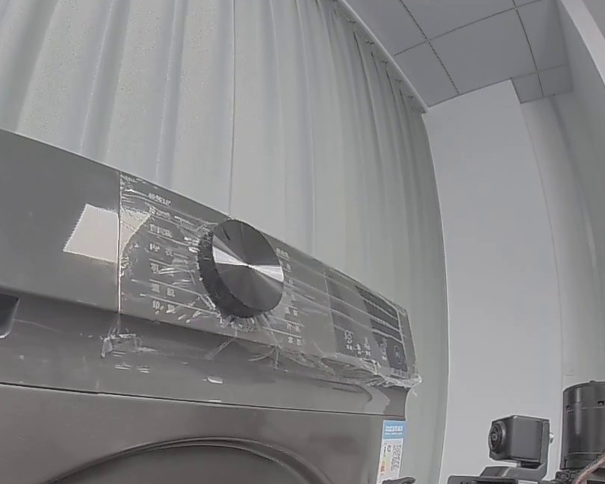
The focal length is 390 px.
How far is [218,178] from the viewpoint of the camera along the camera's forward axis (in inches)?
41.13

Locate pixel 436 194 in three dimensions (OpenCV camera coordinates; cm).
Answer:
(96.0, -35.7, 297.7)

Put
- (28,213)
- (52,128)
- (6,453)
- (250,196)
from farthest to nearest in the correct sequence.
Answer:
(250,196) → (52,128) → (28,213) → (6,453)

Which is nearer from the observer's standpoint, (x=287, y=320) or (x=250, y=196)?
(x=287, y=320)

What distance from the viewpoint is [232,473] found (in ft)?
0.692

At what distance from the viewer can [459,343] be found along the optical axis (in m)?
2.508

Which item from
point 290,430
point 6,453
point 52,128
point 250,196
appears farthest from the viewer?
point 250,196

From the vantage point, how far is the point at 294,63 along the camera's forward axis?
164.2 centimetres

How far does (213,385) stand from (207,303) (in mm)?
47

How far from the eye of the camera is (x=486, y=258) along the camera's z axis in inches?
103.69

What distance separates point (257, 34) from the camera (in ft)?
4.841

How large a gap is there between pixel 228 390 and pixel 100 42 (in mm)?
968

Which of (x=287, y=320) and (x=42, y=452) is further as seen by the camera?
(x=287, y=320)

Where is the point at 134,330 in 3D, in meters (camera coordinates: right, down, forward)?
(-0.078, 0.040, 0.168)

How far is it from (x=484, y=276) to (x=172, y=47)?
89.07 inches

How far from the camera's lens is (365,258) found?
168.9cm

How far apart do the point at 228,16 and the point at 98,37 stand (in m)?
0.642

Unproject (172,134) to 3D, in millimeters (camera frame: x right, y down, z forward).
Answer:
(-302, -280, 955)

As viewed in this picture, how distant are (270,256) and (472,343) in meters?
2.538

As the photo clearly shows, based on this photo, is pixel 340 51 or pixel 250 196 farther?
pixel 340 51

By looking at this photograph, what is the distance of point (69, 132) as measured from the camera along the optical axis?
2.330ft

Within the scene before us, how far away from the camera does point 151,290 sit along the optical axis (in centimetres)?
18.1

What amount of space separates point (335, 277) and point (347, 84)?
1.911 m
